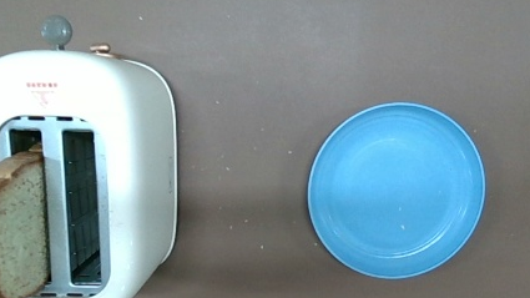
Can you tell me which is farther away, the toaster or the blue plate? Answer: The blue plate.
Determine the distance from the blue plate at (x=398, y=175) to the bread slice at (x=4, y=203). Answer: ~15.3 inches.
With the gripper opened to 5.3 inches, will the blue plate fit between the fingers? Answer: No.
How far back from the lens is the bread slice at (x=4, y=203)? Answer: ~13.1 inches.
